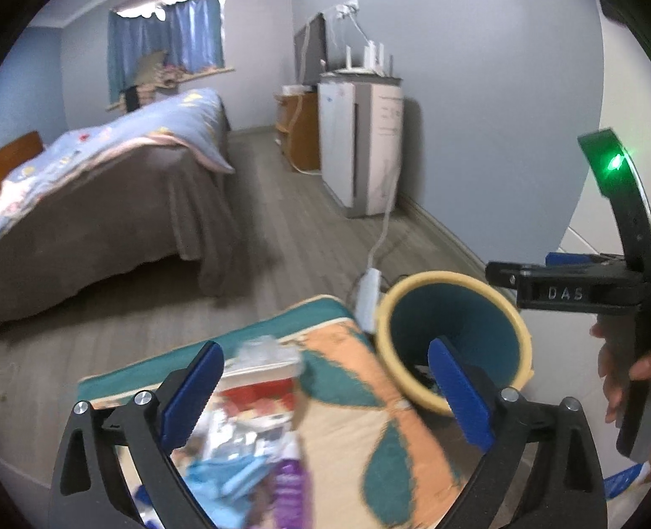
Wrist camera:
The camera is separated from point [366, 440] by 10 inches.
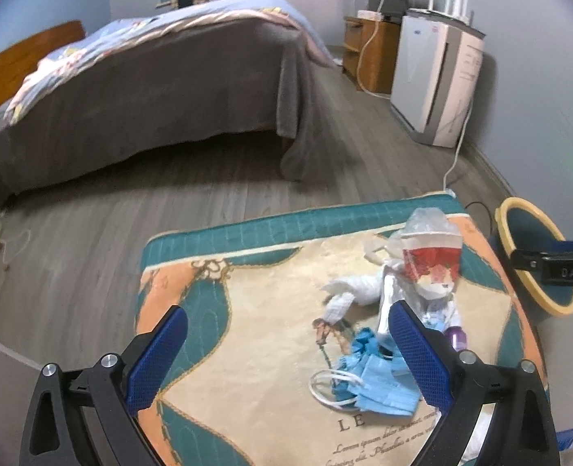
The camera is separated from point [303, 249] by 12 inches.
